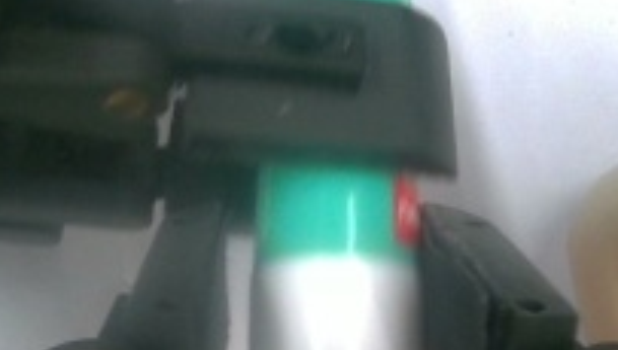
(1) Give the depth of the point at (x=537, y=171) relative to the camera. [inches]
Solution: 6.9 inches.
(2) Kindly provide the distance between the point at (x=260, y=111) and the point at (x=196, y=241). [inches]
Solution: 0.9 inches.
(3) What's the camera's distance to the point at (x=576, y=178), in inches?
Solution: 6.9 inches.
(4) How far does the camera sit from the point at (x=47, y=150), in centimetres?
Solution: 11.9 centimetres.
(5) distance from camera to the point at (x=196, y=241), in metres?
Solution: 0.088 metres.
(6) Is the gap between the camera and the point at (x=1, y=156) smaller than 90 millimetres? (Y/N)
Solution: N.
